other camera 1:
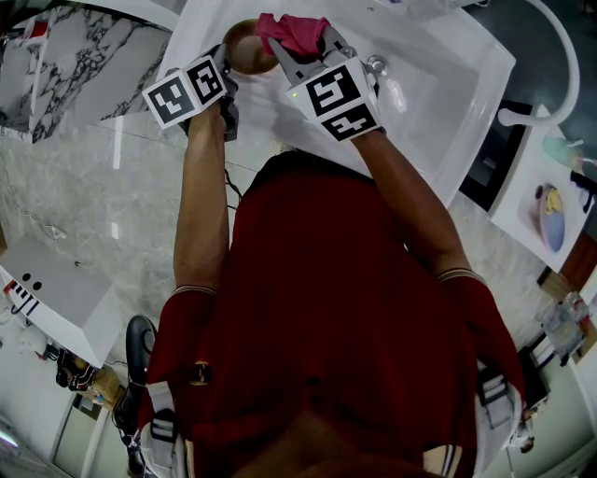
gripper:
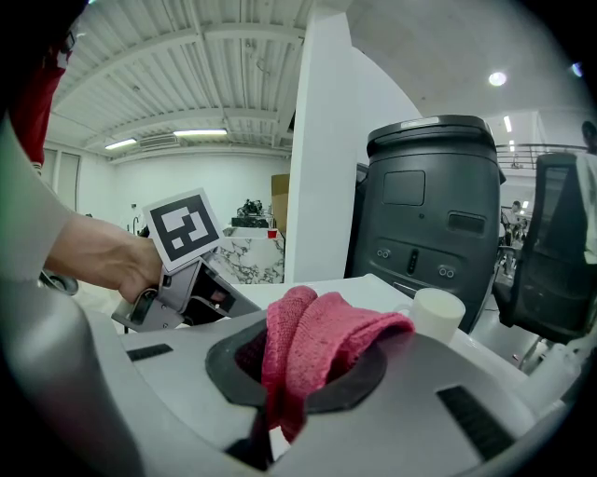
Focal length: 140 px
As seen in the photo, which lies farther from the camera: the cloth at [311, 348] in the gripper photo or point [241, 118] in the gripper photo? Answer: point [241, 118] in the gripper photo
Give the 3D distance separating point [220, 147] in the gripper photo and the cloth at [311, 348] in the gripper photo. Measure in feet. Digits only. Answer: 15.1
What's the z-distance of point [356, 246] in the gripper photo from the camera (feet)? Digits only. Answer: 2.1
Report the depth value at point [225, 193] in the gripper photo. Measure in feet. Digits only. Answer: 11.7
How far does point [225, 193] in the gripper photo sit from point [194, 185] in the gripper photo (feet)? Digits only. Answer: 3.2
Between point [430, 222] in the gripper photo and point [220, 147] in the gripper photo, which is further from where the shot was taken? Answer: point [220, 147] in the gripper photo
